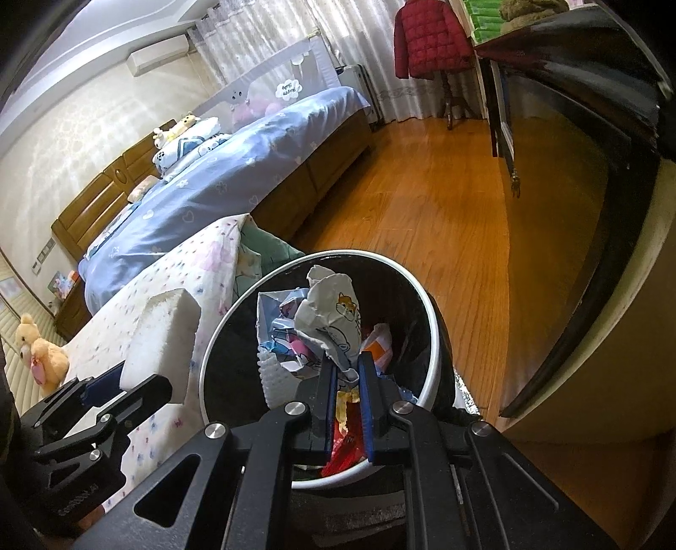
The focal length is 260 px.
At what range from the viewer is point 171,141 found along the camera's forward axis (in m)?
1.270

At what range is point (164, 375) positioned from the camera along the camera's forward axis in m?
0.135

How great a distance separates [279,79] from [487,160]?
57.47 inches

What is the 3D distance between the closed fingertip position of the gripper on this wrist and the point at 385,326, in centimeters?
13.4

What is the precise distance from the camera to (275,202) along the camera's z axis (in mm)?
909

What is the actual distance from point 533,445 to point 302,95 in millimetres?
2013

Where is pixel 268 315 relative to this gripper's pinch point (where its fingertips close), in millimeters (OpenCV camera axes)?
(-41, -23, 10)

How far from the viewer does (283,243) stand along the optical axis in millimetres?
460

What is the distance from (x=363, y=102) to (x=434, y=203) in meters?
0.900

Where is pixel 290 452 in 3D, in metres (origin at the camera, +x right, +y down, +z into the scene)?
(-0.014, 0.045, 0.062)

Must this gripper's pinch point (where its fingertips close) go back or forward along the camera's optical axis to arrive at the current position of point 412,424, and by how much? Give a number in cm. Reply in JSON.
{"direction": "back", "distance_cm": 6.2}

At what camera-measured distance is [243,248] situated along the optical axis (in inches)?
13.61

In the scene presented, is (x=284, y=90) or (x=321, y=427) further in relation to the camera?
(x=284, y=90)

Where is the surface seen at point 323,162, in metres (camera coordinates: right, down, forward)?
(-0.083, -0.604, 1.118)

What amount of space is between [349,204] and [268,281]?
99.4cm

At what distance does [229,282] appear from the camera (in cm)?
27.8

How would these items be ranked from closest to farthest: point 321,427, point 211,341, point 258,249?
point 321,427, point 211,341, point 258,249

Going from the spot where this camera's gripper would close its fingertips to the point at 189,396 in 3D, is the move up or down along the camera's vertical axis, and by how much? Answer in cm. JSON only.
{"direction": "down", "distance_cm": 4.8}

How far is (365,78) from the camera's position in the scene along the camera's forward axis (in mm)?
1583

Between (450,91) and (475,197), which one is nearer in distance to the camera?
(475,197)

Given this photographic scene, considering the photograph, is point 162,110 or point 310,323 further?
point 162,110

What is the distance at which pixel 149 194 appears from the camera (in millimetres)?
1492

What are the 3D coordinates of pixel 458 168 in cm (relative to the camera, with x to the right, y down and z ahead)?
(56.8, -60.2, 108.5)

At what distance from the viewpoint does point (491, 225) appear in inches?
30.94

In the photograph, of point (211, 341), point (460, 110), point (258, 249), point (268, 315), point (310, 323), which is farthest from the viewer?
point (460, 110)

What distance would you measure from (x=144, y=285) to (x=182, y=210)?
14.13 inches

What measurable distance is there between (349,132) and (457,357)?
4.139 ft
